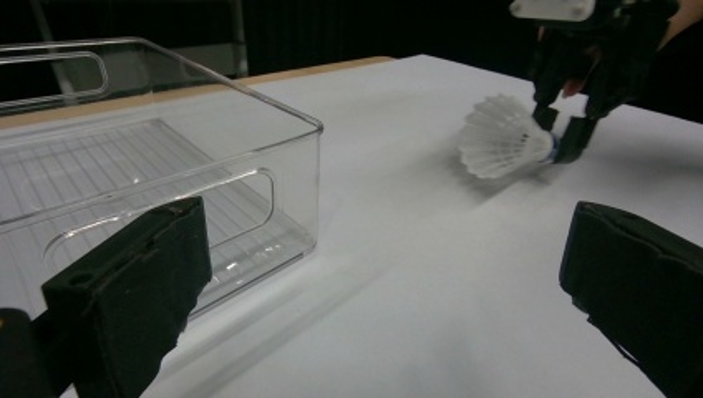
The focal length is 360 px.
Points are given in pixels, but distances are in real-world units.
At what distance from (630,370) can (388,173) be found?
0.200 m

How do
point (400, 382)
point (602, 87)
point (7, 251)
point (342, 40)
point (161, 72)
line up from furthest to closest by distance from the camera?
point (342, 40)
point (161, 72)
point (602, 87)
point (400, 382)
point (7, 251)

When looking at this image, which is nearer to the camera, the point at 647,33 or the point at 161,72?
the point at 647,33

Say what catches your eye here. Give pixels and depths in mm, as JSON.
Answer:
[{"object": "shuttlecock", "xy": [501, 138], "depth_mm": 291}]

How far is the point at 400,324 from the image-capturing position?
0.179 meters

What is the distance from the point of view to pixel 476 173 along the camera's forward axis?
29.0cm

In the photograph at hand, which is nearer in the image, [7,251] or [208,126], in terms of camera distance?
[7,251]

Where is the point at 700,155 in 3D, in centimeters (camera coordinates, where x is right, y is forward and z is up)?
(37.7, 38.6, 4.8)

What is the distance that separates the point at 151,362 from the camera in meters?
0.066

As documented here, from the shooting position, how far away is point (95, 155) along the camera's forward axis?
29.7 cm

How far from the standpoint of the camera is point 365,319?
180mm

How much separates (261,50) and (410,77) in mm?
1232

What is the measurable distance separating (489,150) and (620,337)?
9.56 inches

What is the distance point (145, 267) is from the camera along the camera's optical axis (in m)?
0.064

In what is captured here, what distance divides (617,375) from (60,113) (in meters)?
0.480

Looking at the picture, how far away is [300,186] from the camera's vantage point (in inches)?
7.17

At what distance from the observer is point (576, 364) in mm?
167

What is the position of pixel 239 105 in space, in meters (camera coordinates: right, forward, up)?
(-0.071, 0.229, 0.060)
